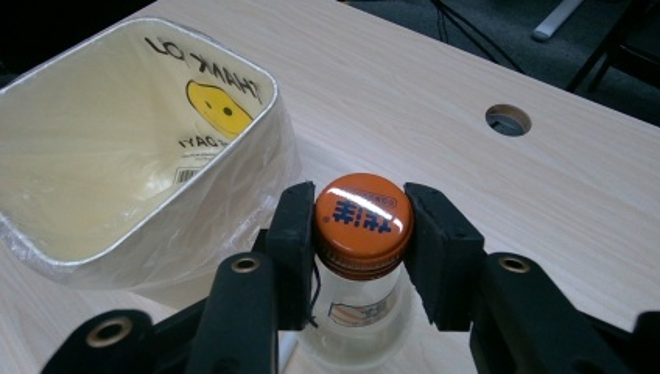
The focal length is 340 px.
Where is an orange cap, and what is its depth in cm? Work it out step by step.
Location: (363, 214)
Edge pixels: (363, 173), (363, 279)
Span in pixels = 279 − 173 = 106 px
True span ≈ 3.0 cm
Distance = focal length × true span ÷ span in pixels = 340 × 3.0 ÷ 106 = 9.6 cm
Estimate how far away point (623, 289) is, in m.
0.277
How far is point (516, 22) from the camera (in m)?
1.477
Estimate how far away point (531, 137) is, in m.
0.363
